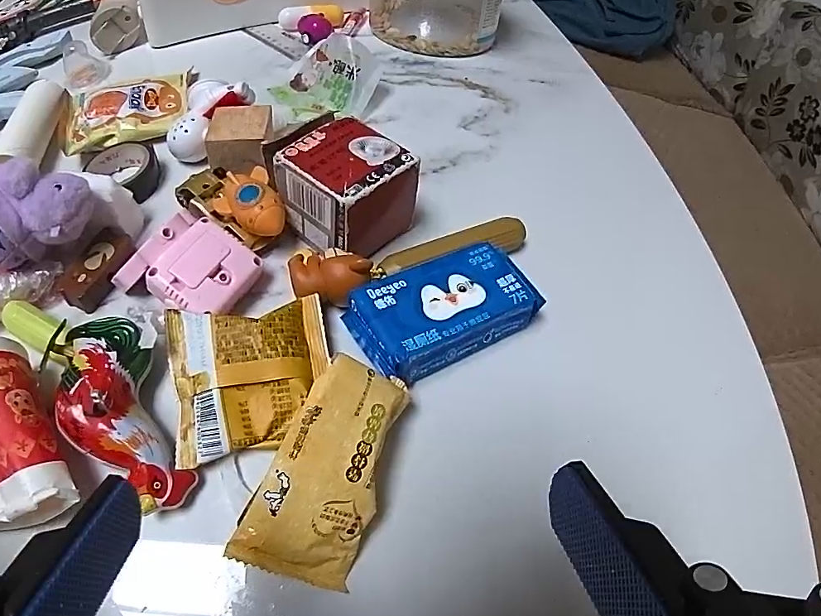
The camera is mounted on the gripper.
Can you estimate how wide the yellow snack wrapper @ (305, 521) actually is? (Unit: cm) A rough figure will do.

4 cm.

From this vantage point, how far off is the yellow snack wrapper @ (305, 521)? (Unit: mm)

168 mm.

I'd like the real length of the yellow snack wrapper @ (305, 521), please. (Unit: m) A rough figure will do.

0.08 m.

